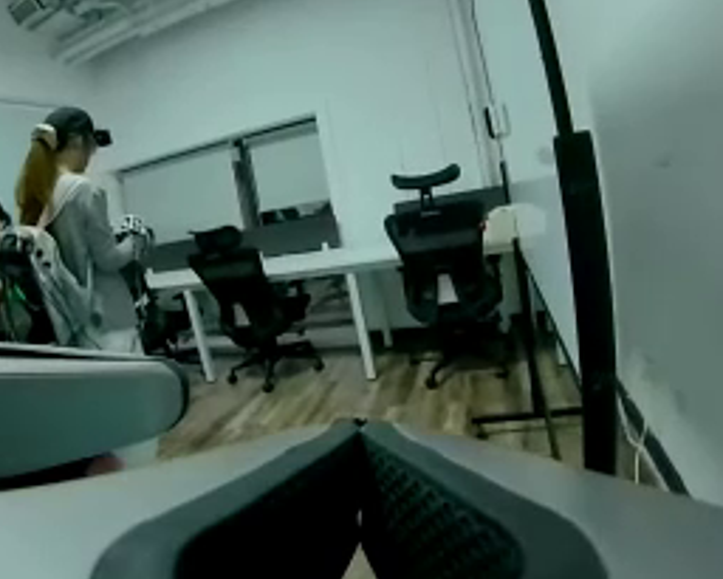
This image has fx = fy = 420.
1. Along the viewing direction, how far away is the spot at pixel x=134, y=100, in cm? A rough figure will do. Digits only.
342
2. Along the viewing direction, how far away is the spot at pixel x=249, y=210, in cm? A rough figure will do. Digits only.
349
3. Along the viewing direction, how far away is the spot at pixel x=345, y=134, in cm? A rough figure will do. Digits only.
298
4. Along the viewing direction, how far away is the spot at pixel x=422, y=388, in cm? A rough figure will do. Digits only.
239
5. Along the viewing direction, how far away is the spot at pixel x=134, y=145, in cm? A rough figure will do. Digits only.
353
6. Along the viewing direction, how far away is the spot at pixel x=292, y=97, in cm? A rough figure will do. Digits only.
303
